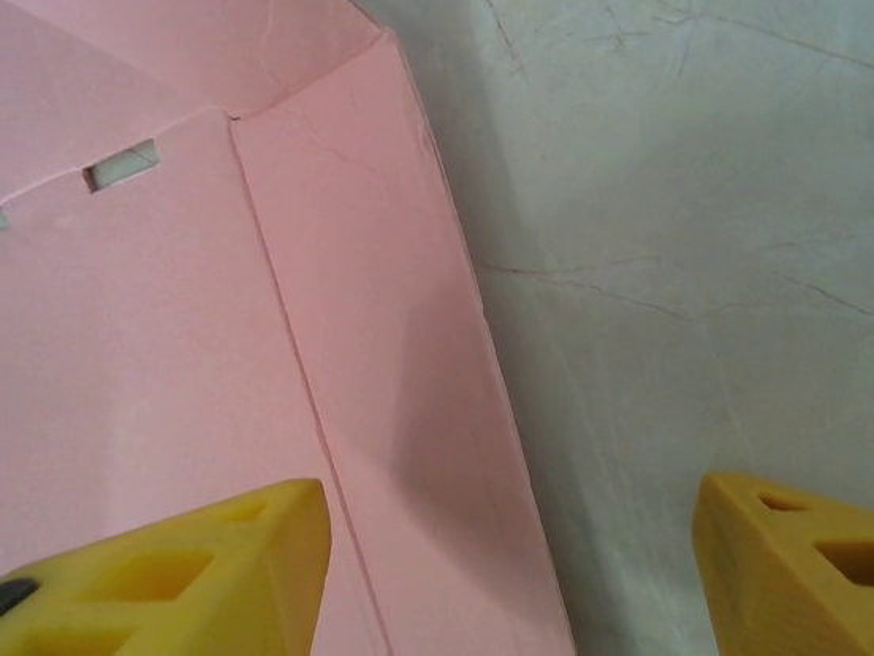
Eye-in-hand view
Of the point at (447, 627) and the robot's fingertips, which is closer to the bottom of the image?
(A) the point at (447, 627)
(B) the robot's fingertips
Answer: A
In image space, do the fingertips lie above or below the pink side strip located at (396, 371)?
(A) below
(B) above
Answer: A
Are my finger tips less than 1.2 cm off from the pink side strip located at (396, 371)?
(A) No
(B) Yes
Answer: A
